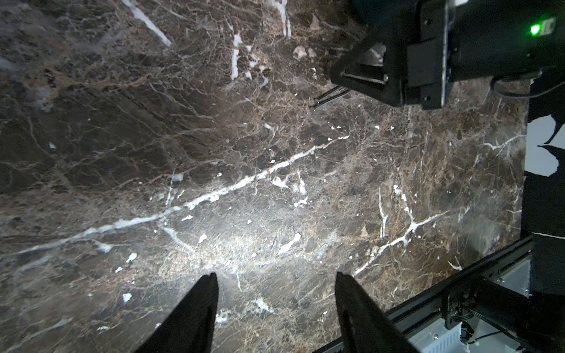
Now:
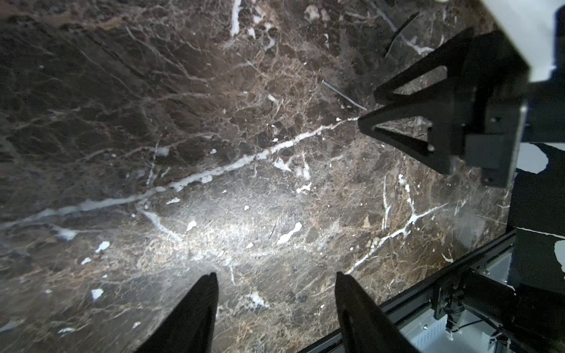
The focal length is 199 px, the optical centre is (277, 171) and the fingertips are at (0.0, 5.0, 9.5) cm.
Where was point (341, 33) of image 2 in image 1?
[327, 66]
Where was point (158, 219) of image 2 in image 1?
[175, 233]
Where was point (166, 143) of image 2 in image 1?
[181, 170]
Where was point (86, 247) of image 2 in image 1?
[119, 258]
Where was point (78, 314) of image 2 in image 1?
[112, 314]
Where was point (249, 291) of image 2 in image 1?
[254, 297]
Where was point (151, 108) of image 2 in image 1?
[168, 143]
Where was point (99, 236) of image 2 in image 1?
[129, 249]
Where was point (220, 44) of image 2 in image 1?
[223, 87]
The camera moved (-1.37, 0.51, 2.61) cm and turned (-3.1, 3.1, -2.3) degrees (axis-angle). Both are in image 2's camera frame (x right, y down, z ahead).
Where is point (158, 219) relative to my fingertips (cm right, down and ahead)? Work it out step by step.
In image 1: (175, 233)
Lens distortion: small
With the camera's turn undone = (175, 233) rotated by (3.1, -3.1, 2.3) degrees = (160, 219)
Shift in x = 160 - 158 = 2 px, too small to triangulate
Estimated depth ≈ 14.5 cm
Right of the camera ≈ -8.7 cm
Down from the camera ≈ 3.3 cm
Offset = (right, down, depth) - fingertips = (-8.7, 3.3, 14.5) - (0.0, 5.0, 9.5) = (-8.7, -1.7, 5.0) cm
Is that point where the fingertips would close? no
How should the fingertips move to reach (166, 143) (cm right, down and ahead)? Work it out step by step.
In image 1: (181, 170)
Lens distortion: small, but non-square pixels can throw off triangulation
Estimated depth ≈ 14.1 cm
Right of the camera = (x - centre x) × depth / focal length = (166 - 277) × 14.1 / 199 = -7.9 cm
Down from the camera = (y - centre y) × depth / focal length = (143 - 171) × 14.1 / 199 = -2.0 cm
Offset = (right, down, depth) - fingertips = (-7.9, -2.0, 14.1) - (0.0, 5.0, 9.5) = (-7.9, -7.0, 4.6) cm
Is that point where the fingertips would close? no
